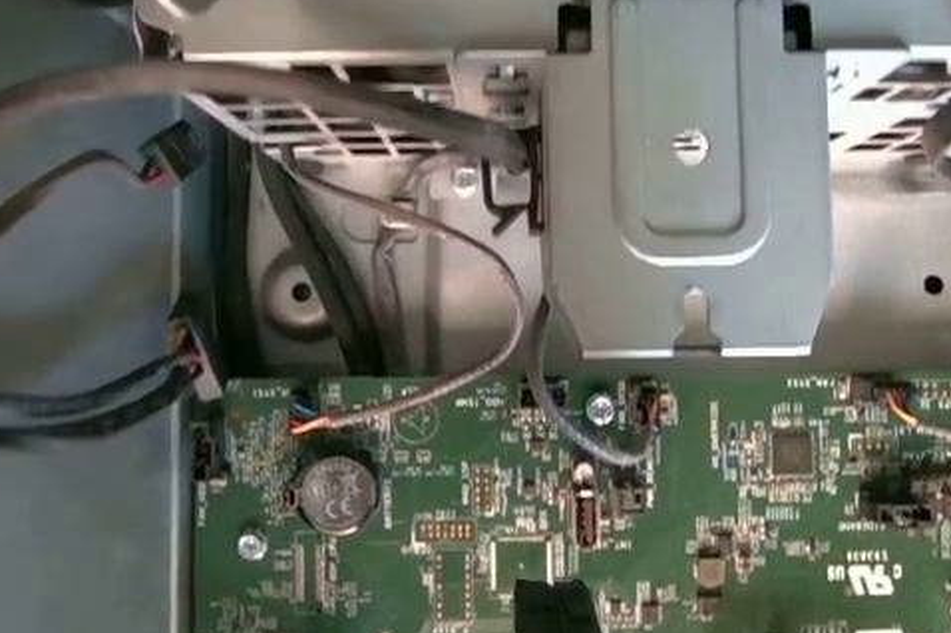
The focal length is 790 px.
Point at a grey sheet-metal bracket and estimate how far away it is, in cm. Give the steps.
Location: (689, 237)
Endpoints: (545, 118), (824, 114)
Size in the image = √((824 − 545)² + (118 − 114)²) = 279 px
Physical size ≈ 4.8 cm
Depth = focal length × physical size ÷ size in the image = 790 × 4.8 ÷ 279 = 13.6 cm
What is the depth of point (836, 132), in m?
0.202
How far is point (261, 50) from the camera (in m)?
0.137
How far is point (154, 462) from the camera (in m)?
0.195
